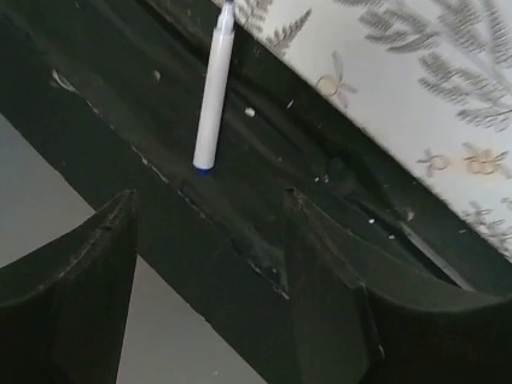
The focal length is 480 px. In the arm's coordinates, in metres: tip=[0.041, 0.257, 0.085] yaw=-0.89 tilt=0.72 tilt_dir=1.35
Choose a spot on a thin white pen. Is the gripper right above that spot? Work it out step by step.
Thin white pen: at (210, 115)
Where the gripper would land: (293, 137)
Offset right in the image ~ -0.037 m
Offset up in the image ~ 0.007 m
Image right, in the arm's axes = (cos(yaw), sin(yaw)) = (cos(-0.89), sin(-0.89)) = (0.629, -0.777)
Image up, in the arm's axes = (-sin(yaw), cos(yaw)) = (0.777, 0.629)
Move = offset right * image right + offset up * image up = -0.037 * (0.629, -0.777) + 0.007 * (0.777, 0.629) = (-0.018, 0.033) m
Target = tip + move = (0.041, 0.257) + (-0.018, 0.033) = (0.023, 0.290) m
Length of the move = sqrt((-0.018)**2 + 0.033**2) = 0.038 m
Lined up (within 0.02 m)? 0.038 >= 0.02, so no
